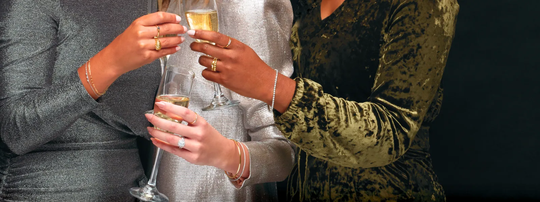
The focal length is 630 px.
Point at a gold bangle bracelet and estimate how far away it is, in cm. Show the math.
Pixel: (239, 163)
Opposite edges: (233, 177), (237, 142)
Apparent size = sqrt((237 - 233)**2 + (177 - 142)**2) = 35 px
Physical size ~ 5.7 cm
Distance from the camera = focal length * physical size / apparent size = 630 * 5.7 / 35 = 102.6 cm
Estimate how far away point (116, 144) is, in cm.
110.7
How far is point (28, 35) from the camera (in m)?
0.991
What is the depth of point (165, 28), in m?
0.866
